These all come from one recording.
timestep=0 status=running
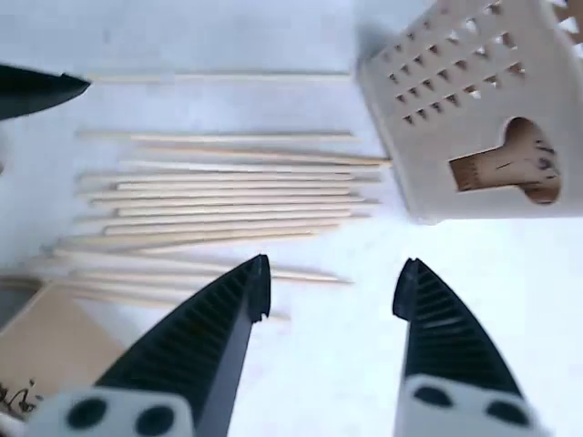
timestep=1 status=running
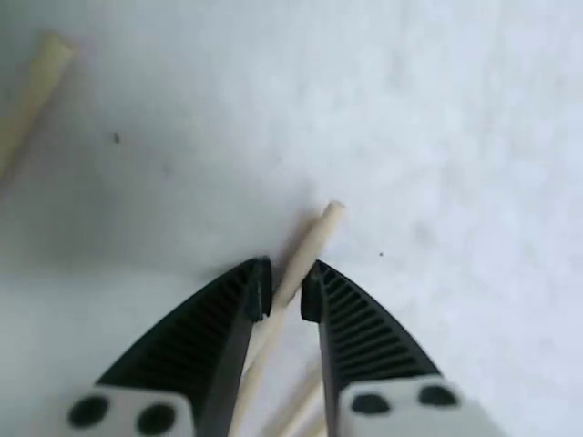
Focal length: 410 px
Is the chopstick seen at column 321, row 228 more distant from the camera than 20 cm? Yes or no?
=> No.
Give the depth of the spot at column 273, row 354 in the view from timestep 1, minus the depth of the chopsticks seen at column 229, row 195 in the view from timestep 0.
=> -14.8 cm.
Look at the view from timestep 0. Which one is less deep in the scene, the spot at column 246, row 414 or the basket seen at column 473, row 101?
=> The basket seen at column 473, row 101.
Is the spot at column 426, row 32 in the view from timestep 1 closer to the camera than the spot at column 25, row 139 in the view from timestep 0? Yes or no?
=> Yes.
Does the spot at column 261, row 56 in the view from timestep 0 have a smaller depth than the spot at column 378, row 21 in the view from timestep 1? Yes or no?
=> No.
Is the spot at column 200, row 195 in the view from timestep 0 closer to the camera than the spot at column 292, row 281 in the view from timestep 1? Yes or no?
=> No.
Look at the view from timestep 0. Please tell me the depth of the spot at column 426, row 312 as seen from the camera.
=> 10.5 cm.
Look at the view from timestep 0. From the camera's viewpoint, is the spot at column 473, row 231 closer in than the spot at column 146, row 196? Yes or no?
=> No.
